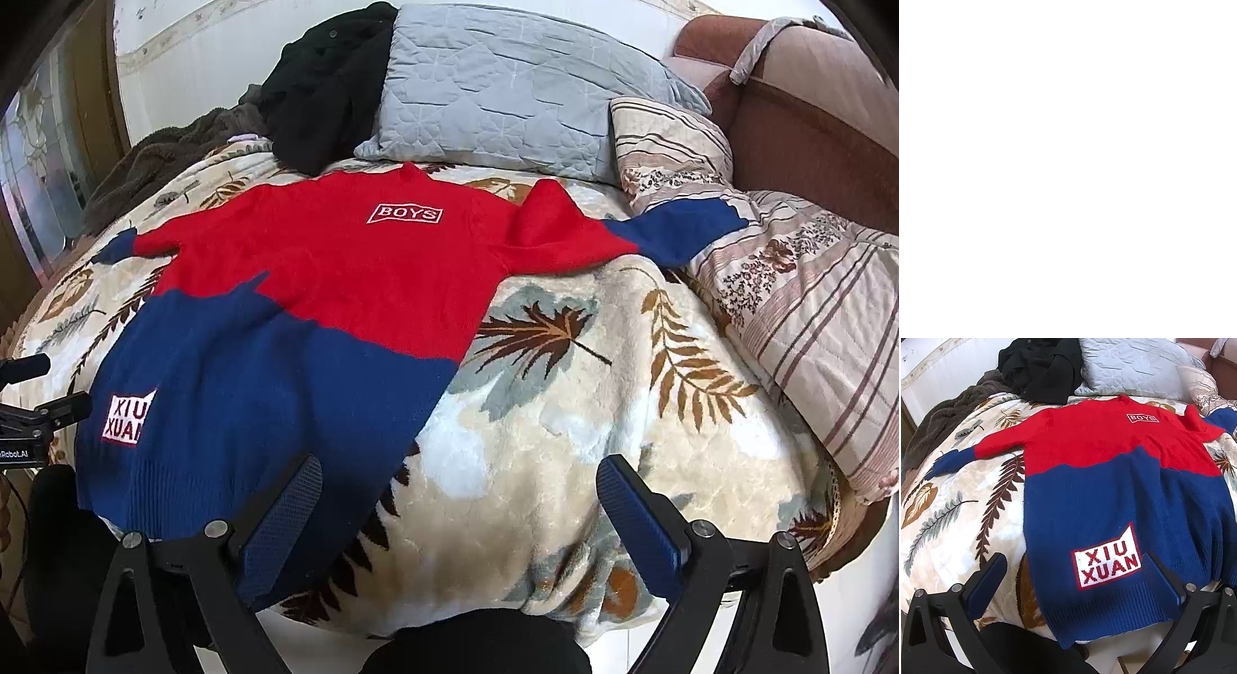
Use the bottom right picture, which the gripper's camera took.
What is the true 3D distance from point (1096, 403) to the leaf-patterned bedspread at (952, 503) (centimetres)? 43.4
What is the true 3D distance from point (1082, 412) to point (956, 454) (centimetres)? 33.1
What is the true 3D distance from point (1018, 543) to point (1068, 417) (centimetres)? 31.3
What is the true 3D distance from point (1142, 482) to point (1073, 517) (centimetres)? 9.6
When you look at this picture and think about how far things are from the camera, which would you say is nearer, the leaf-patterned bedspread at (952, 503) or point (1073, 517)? point (1073, 517)
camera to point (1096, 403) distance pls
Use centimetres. 38.1
